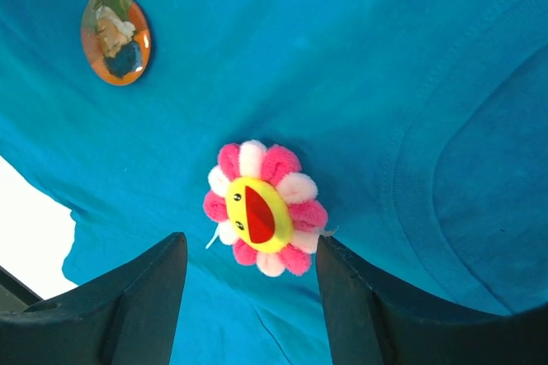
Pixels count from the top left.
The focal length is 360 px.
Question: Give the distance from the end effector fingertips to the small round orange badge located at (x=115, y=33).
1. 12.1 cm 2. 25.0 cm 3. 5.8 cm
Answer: 1.

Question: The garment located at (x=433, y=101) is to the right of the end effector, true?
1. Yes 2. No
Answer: 1.

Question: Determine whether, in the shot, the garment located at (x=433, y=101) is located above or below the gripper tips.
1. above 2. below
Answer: 1.

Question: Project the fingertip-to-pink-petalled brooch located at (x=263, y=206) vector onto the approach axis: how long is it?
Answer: 2.2 cm

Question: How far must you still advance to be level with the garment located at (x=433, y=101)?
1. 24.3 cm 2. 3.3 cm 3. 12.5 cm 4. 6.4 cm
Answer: 2.

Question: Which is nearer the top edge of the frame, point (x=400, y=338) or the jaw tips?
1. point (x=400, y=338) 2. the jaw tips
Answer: 2.

